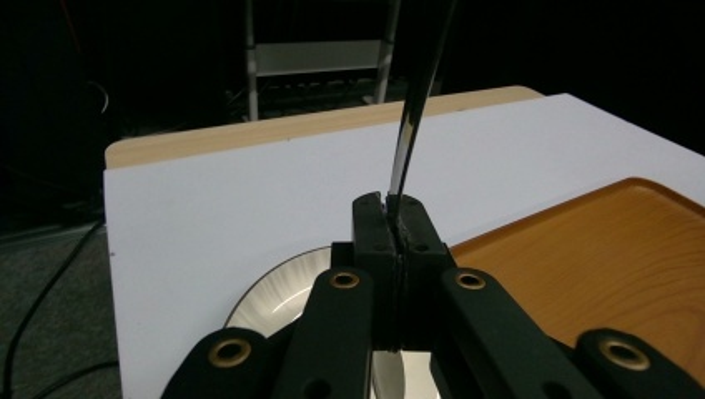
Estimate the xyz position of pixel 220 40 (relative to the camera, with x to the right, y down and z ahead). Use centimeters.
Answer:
(-45.9, -55.6, 125.9)

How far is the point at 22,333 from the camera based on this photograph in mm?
870

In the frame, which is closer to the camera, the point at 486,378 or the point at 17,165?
the point at 486,378

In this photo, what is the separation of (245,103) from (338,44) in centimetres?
55.3

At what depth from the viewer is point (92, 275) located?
1015 millimetres

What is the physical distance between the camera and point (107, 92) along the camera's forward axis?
4.170 feet

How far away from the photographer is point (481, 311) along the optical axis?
6.2 cm

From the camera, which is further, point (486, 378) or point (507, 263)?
point (507, 263)

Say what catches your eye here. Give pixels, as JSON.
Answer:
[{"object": "handle", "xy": [411, 135]}]

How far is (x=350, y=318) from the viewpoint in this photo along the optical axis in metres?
0.061

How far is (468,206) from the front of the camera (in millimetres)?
390

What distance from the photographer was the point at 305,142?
449 mm

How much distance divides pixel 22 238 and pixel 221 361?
1.418 meters

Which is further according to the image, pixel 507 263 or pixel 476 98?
pixel 476 98

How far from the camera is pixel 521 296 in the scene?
297 mm

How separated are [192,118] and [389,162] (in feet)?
3.948

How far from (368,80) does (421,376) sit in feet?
7.037

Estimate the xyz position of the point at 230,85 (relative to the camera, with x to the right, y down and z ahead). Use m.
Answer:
(-0.567, -0.533, 1.689)
